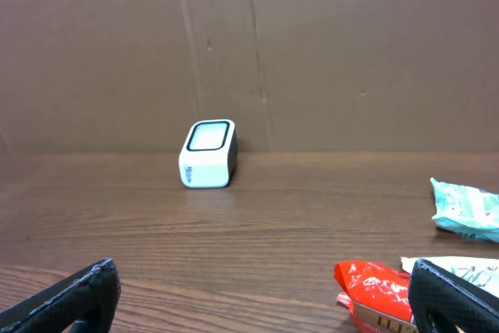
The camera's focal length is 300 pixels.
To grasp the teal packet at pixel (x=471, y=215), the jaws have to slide right.
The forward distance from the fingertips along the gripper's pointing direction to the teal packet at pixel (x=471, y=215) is 227 millimetres.
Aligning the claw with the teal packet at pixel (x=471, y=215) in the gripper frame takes 247 millimetres to the right and 131 millimetres down.
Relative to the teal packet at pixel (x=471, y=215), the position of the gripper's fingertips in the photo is lower.
